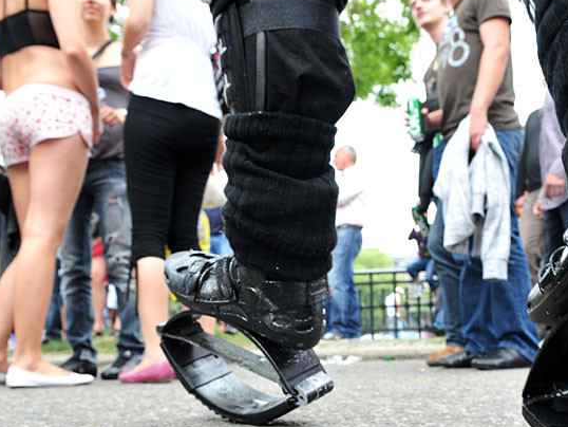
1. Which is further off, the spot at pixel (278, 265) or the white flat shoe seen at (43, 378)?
white flat shoe seen at (43, 378)
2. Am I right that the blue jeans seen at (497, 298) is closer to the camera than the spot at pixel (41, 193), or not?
no
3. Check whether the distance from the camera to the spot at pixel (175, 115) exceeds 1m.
yes
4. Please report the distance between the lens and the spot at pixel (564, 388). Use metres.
1.63
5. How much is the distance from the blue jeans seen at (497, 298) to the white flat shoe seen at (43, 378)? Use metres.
1.44
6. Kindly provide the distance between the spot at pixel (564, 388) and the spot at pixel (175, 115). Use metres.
1.62
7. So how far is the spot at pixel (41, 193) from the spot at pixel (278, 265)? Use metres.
1.38
